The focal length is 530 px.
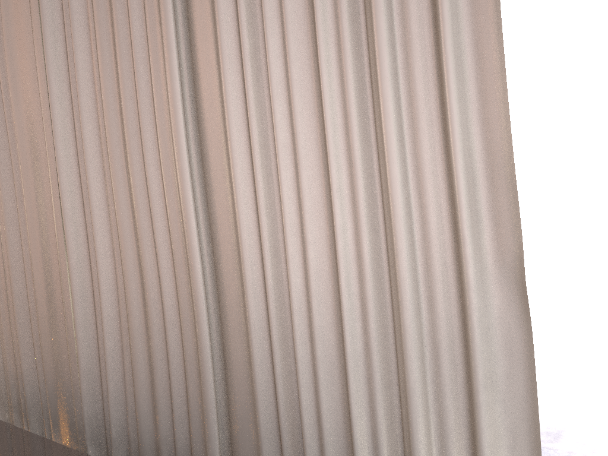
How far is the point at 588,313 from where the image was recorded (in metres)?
2.92

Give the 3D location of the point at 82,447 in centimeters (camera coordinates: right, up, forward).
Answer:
(-62, -68, 147)

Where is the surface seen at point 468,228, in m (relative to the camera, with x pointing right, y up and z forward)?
(0.24, -0.04, 0.78)

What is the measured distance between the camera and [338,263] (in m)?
0.92

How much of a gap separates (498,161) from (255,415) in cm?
71

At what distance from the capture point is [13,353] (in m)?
1.68

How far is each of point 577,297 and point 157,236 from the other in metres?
2.94

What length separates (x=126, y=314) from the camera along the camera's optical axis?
1.33m

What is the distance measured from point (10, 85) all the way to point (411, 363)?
1362mm

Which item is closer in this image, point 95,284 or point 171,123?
point 171,123

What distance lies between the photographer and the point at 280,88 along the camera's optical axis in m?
0.97

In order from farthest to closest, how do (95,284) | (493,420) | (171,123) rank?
(95,284), (171,123), (493,420)

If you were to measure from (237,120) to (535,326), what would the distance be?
7.65 ft

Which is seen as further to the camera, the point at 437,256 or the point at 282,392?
the point at 282,392

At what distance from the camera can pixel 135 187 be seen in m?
1.25

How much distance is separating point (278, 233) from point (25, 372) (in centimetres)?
110

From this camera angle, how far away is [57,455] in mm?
1195

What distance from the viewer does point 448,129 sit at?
0.79 meters

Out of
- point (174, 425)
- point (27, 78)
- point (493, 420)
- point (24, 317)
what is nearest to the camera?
point (493, 420)

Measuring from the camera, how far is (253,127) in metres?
1.02

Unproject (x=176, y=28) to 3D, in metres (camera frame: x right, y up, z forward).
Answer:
(-0.28, 0.37, 1.13)

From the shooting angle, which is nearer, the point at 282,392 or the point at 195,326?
the point at 282,392

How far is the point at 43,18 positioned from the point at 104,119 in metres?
0.36
